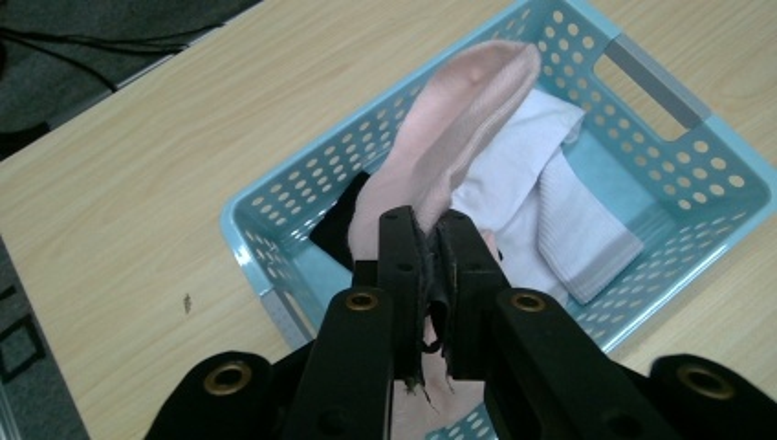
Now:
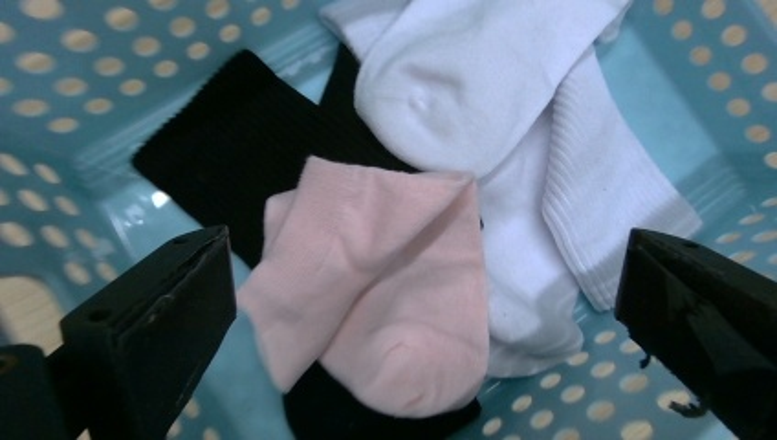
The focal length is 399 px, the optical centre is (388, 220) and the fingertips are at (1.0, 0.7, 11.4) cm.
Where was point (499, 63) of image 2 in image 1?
[501, 168]
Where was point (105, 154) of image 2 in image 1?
[294, 233]
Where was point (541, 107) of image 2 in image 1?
[529, 187]
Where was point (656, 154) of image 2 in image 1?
[612, 206]
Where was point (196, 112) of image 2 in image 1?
[339, 208]
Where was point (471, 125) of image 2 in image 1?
[489, 203]
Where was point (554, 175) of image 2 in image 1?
[542, 225]
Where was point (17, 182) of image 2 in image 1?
[267, 249]
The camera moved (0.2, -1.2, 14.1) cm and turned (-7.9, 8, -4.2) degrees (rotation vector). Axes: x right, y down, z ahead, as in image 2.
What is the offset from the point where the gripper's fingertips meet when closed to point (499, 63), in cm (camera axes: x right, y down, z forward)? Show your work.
Match in image 1: (501, 168)
Lens distortion: small
With the camera's turn undone = (501, 168) rotated by (7.9, -8, 4.2) degrees = (450, 120)
Parallax in y = 120 − 63 = 57 px
Pixels from centre = 120 − 220 = -100 px
Depth = (focal length × move down − pixels from centre × move ahead) / parallax = (399 × (-1.2) − (-100) × 14.1) / 57 = (-478.8 − (-1410)) / 57 = 931.2 / 57 = 16.3 cm
Right of the camera = (x − centre x) × depth / focal length = (499 − 388) × 16.3 / 399 = 4.5 cm
Down from the camera = (y − centre y) × depth / focal length = (63 − 220) × 16.3 / 399 = -6.4 cm
Offset = (right, down, depth) − fingertips = (4.5, -6.4, 16.3) − (1.0, 0.7, 11.4) = (3.5, -7.1, 4.9) cm
Between the fingers? no
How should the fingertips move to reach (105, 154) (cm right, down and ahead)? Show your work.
Match in image 1: (294, 233)
Lens distortion: small
With the camera's turn undone = (294, 233) rotated by (7.9, -8, 4.2) degrees = (233, 168)
Parallax in x = 233 − 105 = 128 px
Pixels from centre = 233 − 388 = -155 px
Depth = (focal length × move right − pixels from centre × move ahead) / parallax = (399 × 0.2 − (-155) × 14.1) / 128 = (79.8 − (-2185.5)) / 128 = 2265.3 / 128 = 17.7 cm
Right of the camera = (x − centre x) × depth / focal length = (105 − 388) × 17.7 / 399 = -12.6 cm
Down from the camera = (y − centre y) × depth / focal length = (154 − 220) × 17.7 / 399 = -2.9 cm
Offset = (right, down, depth) − fingertips = (-12.6, -2.9, 17.7) − (1.0, 0.7, 11.4) = (-13.6, -3.6, 6.3) cm
Between the fingers? no
